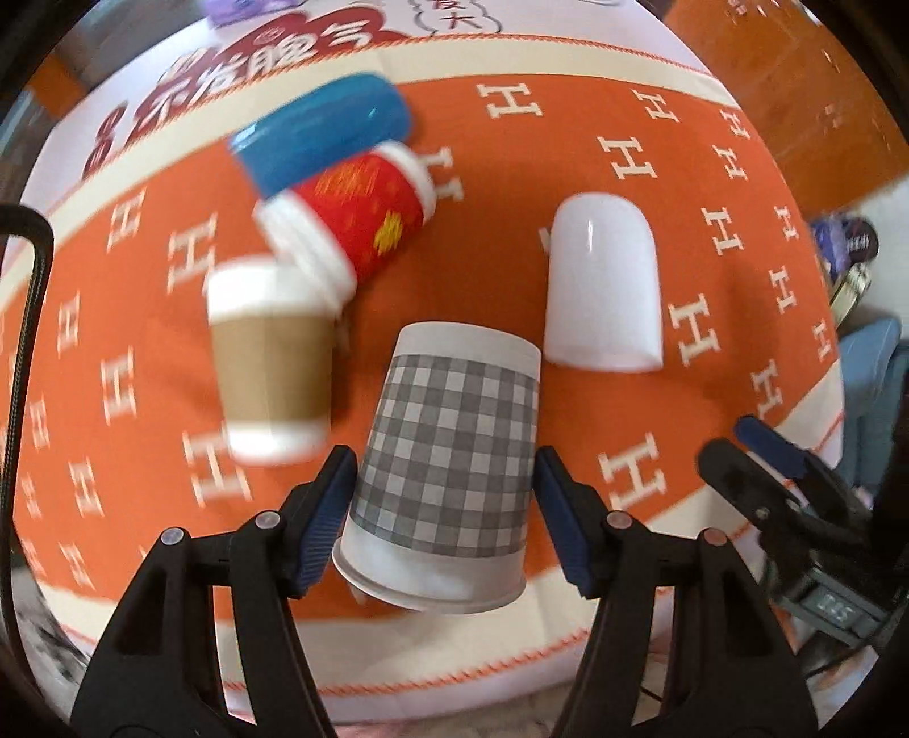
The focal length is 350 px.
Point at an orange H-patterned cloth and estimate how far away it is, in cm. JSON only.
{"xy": [654, 409], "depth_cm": 20.6}
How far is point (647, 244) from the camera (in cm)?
16.3
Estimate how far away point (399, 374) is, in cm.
10.9
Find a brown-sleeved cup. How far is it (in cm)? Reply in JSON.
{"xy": [270, 358], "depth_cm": 13.6}
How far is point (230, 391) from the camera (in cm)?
13.6
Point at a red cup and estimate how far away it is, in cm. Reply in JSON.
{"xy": [352, 218], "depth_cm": 14.5}
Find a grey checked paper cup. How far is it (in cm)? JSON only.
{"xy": [449, 454], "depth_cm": 9.5}
